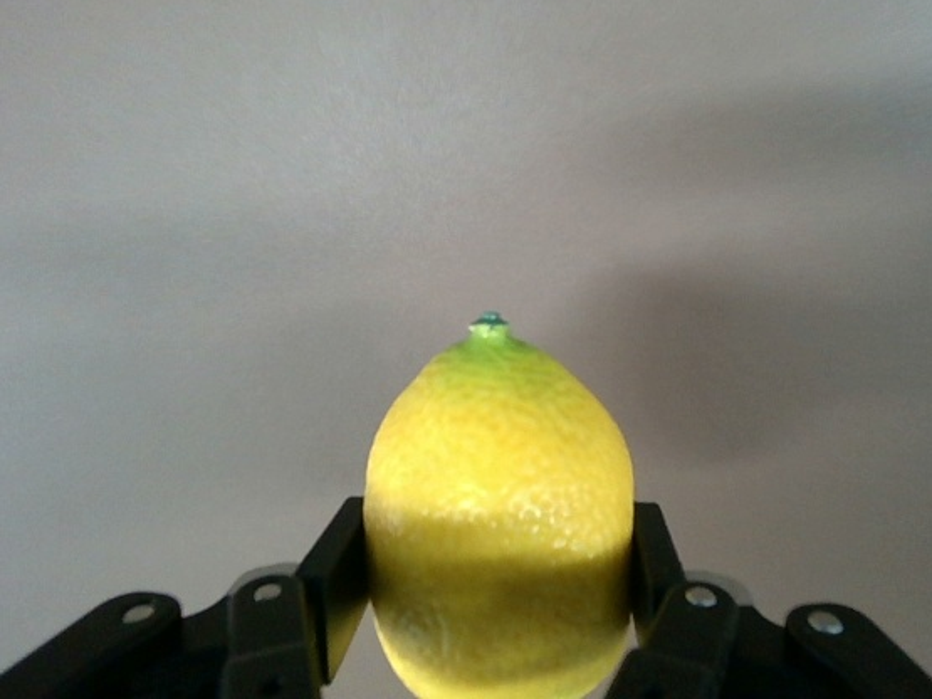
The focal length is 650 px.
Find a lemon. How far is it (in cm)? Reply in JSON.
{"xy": [501, 479], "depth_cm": 11.9}
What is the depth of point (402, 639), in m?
0.13
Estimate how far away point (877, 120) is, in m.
0.24
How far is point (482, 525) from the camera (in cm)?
11.7
